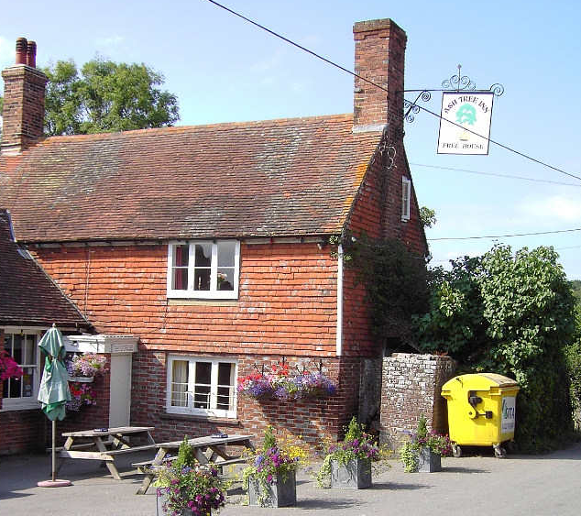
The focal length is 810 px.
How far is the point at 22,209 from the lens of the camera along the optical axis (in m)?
20.2

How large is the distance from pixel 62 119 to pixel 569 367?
25.5m

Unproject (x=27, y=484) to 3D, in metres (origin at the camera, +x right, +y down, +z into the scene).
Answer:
(-4.40, 3.78, 13.49)

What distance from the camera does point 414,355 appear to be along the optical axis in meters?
16.0

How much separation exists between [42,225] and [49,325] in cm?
304

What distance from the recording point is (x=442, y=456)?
15163 mm

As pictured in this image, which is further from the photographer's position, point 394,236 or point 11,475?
point 394,236

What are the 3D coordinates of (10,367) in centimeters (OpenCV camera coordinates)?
(-563, 221, 1625)

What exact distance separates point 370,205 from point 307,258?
7.36ft

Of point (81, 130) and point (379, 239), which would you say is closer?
point (379, 239)

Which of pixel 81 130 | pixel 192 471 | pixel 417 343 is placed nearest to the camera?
pixel 192 471

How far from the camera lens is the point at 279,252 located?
54.2 feet

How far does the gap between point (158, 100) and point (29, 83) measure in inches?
584

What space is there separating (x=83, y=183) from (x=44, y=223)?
1707 millimetres

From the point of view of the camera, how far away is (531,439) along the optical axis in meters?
16.5

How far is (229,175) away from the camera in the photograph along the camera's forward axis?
61.4 feet

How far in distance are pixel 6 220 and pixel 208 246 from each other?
5.61 metres

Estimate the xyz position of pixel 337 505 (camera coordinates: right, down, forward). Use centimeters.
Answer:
(64, 337, 1097)

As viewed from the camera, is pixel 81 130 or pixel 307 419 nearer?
pixel 307 419

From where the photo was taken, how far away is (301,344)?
53.0 feet

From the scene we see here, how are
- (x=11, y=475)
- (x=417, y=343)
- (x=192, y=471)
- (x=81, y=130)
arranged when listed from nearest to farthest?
(x=192, y=471) < (x=11, y=475) < (x=417, y=343) < (x=81, y=130)

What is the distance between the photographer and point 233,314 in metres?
16.9

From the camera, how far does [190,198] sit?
18356 mm
